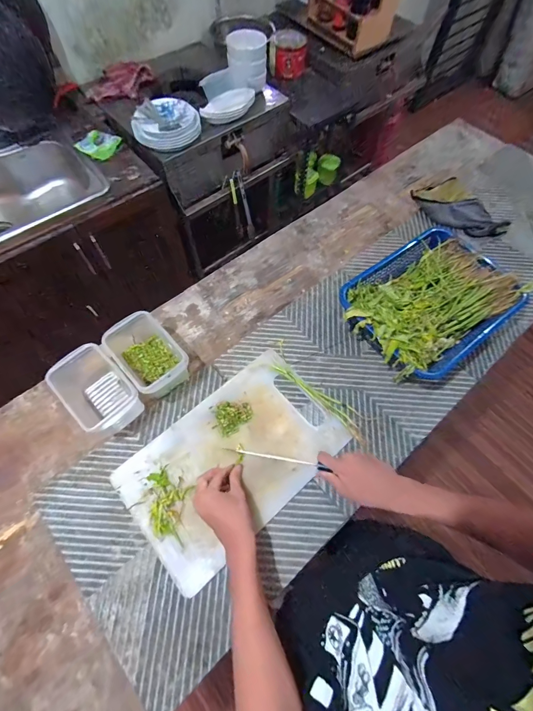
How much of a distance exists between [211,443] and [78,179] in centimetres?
134.6

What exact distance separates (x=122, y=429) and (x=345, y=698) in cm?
51.7

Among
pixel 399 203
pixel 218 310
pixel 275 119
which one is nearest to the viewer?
pixel 218 310

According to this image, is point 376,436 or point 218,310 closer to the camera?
point 376,436

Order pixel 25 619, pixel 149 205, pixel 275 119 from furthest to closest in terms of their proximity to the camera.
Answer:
pixel 275 119 → pixel 149 205 → pixel 25 619

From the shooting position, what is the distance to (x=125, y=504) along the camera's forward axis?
570 millimetres

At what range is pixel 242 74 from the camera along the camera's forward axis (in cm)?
111.1

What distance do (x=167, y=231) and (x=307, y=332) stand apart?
2.654ft

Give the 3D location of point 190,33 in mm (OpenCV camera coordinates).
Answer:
(-309, -1306, 1310)

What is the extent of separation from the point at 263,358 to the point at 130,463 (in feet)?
1.08

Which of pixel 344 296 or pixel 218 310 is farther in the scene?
pixel 218 310

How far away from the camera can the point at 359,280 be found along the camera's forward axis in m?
0.69

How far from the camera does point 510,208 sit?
860mm

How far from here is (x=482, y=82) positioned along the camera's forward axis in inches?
70.31

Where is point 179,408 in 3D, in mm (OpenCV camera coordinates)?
(-176, 107, 650)

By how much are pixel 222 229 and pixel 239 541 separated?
119.3 centimetres

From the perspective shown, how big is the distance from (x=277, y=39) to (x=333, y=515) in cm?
169.4

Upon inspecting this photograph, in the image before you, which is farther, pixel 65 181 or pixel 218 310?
pixel 65 181

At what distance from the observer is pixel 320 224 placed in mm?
883

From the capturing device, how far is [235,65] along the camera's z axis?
1.10m

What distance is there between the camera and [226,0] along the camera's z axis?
4.415ft

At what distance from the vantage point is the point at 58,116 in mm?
1202

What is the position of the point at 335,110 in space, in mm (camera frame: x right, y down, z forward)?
(295, -1054, 1389)
